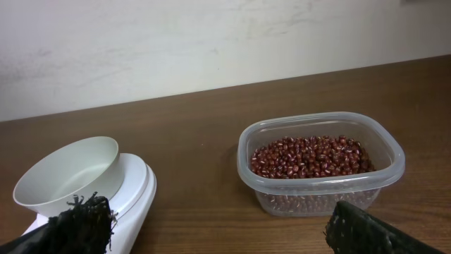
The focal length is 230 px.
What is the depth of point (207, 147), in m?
0.403
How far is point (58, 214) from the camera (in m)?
0.245
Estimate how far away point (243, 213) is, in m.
0.278
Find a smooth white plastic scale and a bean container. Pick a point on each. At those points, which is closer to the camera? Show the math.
Smooth white plastic scale: at (130, 202), depth: about 27.7 cm
Bean container: at (306, 197), depth: about 22.0 cm
Compare the depths: 22.0 < 27.7
Answer: bean container
